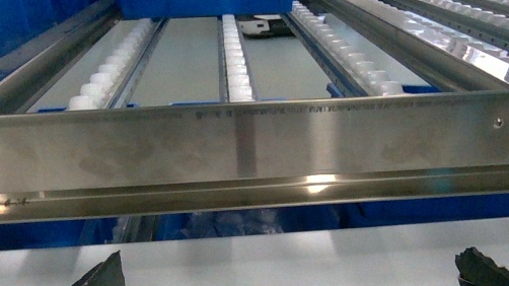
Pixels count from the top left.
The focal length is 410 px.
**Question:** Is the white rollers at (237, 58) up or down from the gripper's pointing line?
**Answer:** Down.

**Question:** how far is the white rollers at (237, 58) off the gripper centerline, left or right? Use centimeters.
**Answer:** Left by 2.2 cm.

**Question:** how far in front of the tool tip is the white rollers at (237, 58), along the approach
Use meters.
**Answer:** Roughly 0.442 m.

